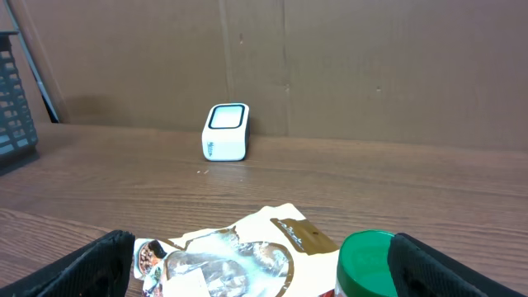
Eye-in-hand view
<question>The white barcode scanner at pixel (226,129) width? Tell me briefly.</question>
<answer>0.095 meters, roughly.</answer>
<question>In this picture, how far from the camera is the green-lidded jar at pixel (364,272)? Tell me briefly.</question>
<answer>Roughly 0.199 meters.</answer>
